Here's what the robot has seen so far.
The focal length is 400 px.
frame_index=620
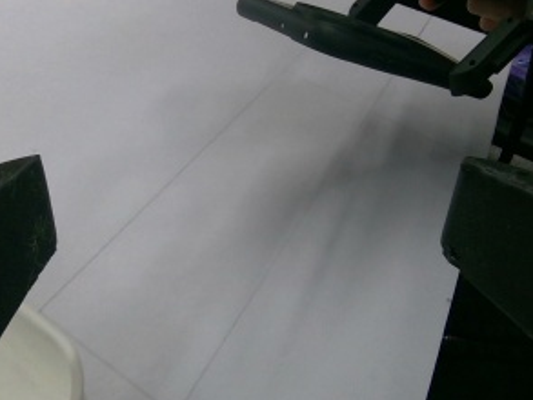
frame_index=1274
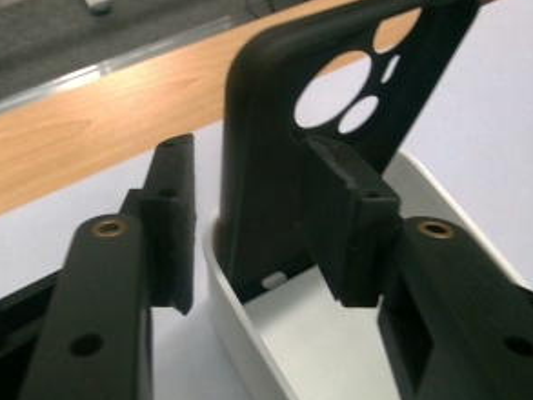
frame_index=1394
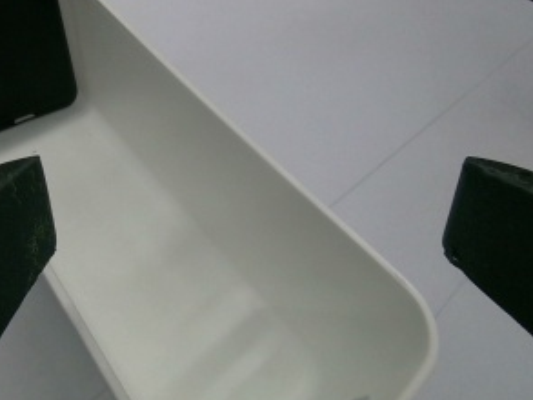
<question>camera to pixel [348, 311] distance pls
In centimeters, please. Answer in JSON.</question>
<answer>{"value_cm": 17.0}</answer>
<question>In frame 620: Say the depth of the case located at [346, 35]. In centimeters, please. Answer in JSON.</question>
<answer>{"value_cm": 16.7}</answer>
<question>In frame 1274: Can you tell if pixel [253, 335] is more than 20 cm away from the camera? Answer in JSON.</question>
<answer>{"value": false}</answer>
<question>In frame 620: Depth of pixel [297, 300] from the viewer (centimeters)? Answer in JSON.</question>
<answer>{"value_cm": 24.3}</answer>
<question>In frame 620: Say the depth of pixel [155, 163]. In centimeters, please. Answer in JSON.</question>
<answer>{"value_cm": 28.7}</answer>
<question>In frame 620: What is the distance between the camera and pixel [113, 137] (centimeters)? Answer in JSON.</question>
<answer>{"value_cm": 29.5}</answer>
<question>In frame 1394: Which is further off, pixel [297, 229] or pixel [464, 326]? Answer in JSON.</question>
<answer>{"value": "pixel [464, 326]"}</answer>
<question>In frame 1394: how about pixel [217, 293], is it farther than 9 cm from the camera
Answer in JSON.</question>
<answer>{"value": true}</answer>
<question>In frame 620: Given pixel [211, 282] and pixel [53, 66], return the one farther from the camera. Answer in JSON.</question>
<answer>{"value": "pixel [53, 66]"}</answer>
